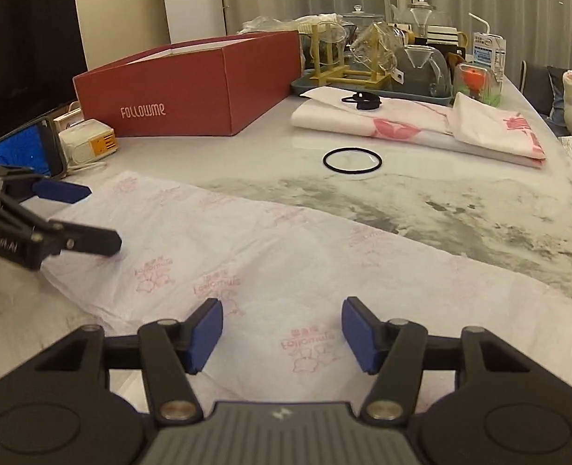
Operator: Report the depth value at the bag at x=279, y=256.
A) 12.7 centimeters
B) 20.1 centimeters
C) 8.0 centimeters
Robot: B)
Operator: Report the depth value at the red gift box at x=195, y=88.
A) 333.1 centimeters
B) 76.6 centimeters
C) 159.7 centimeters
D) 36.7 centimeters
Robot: D)
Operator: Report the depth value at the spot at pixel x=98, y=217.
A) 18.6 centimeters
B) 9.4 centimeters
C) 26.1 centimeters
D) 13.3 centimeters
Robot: C)
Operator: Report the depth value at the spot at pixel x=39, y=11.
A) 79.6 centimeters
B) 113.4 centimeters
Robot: B)
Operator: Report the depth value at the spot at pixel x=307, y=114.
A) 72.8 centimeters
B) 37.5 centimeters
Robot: B)
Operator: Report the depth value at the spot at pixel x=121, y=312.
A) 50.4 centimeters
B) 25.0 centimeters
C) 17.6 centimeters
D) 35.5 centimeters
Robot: C)
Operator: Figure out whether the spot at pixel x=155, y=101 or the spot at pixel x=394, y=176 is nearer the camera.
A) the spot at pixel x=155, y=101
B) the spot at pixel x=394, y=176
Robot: B)
